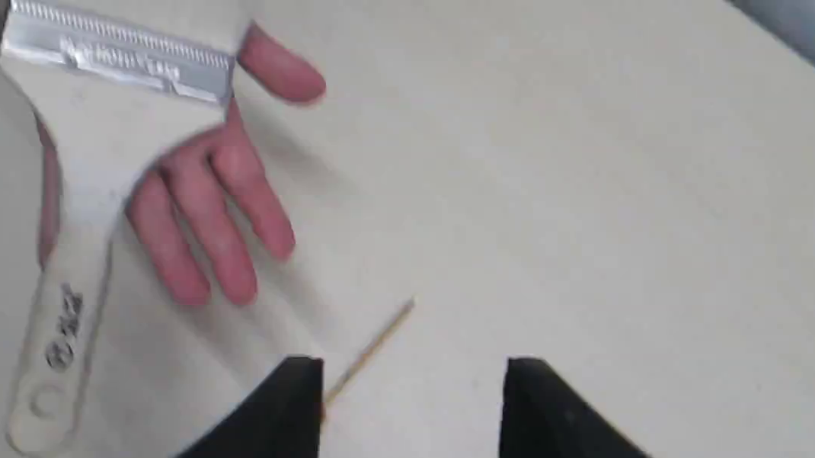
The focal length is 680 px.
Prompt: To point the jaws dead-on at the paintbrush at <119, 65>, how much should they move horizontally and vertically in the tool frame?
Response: Left by 9.9 cm / up by 4.4 cm

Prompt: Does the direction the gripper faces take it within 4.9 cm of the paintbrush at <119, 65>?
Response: No

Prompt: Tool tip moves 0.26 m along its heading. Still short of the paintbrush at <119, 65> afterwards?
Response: No

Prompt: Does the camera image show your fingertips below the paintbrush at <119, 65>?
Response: Yes

